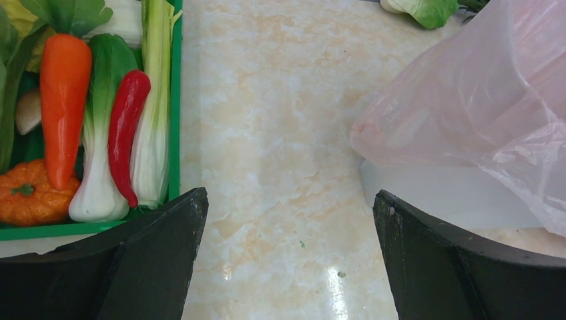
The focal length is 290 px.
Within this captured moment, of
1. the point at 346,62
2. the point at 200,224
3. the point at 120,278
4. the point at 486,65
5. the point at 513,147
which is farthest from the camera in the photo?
the point at 346,62

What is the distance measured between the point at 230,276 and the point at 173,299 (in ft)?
0.91

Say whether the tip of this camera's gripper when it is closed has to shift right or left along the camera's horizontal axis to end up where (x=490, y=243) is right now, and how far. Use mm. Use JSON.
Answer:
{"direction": "right", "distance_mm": 58}

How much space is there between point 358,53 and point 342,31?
59 mm

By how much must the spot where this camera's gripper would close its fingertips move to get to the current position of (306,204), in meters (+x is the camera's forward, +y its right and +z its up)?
(0.276, 0.028, -0.046)

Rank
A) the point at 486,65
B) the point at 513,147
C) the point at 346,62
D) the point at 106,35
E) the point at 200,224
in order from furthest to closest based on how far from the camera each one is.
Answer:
the point at 346,62, the point at 106,35, the point at 486,65, the point at 513,147, the point at 200,224

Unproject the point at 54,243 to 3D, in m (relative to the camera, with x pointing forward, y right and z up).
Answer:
(0.333, -0.273, -0.098)

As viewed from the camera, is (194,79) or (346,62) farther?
(346,62)

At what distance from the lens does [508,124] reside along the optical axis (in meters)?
0.20

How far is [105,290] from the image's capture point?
6.9cm

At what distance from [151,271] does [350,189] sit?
0.39 meters

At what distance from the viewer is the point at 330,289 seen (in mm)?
389

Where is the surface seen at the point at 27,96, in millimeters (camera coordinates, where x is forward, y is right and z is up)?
(326, -297, 73)

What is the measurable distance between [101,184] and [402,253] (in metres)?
0.32

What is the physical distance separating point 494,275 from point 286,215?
0.36 meters

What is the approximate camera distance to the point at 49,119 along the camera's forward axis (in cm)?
30.1

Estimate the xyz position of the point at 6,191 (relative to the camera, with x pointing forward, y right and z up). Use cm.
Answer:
(29.4, -28.9, -3.2)

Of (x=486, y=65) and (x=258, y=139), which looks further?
(x=258, y=139)

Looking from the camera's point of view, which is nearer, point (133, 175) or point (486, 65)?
point (486, 65)

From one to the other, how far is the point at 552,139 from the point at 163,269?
23.1 cm

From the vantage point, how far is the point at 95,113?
33.3 cm

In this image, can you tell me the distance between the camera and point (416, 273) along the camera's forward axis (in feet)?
0.33

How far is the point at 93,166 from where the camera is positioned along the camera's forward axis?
32.1 centimetres

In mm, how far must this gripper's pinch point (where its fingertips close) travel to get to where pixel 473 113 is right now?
168

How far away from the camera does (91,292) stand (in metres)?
0.06

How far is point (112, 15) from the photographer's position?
0.37 m

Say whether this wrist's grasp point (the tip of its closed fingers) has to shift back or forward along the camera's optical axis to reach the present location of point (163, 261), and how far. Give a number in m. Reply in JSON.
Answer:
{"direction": "back", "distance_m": 0.049}
